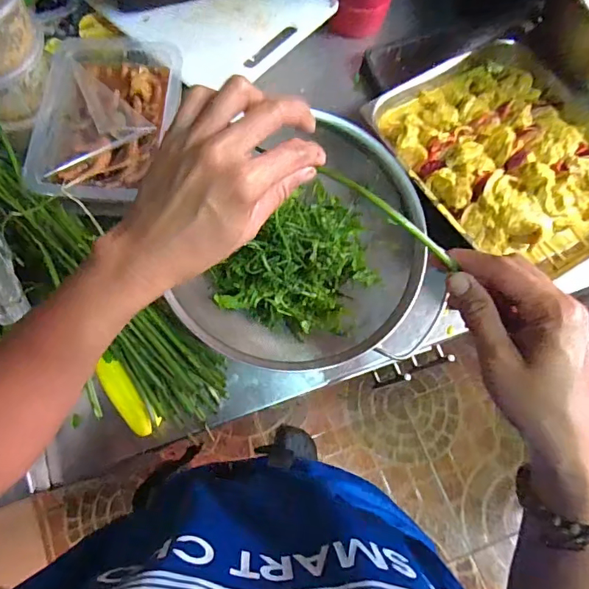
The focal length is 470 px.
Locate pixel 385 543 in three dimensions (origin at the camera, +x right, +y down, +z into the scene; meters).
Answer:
(0.052, 0.148, 0.286)

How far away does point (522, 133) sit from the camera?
55.4 centimetres

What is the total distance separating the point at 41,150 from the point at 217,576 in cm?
41.1

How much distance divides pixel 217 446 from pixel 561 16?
43.25 inches

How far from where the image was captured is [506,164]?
0.551 meters

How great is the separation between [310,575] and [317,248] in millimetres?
296

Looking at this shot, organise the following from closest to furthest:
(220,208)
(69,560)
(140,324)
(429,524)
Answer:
(220,208) < (69,560) < (140,324) < (429,524)

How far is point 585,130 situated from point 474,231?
0.186 meters

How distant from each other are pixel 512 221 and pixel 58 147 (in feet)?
1.533

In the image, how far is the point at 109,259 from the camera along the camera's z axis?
247 mm

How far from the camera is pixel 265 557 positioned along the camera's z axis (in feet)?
0.860

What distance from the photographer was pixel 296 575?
24.8 centimetres

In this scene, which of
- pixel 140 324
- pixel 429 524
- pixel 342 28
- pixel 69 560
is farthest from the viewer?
pixel 429 524

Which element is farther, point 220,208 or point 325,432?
point 325,432

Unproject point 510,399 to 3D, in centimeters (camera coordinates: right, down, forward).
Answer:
(11.6, 5.8, 27.2)

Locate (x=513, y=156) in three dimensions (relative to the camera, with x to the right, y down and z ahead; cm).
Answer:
(23.7, -15.3, 54.9)

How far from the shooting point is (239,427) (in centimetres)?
123.8

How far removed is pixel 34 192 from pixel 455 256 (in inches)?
14.99

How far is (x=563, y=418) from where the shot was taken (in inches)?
10.32

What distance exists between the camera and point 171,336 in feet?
1.379

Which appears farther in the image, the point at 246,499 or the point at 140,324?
the point at 140,324

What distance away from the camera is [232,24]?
557 millimetres

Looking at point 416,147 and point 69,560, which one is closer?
point 69,560
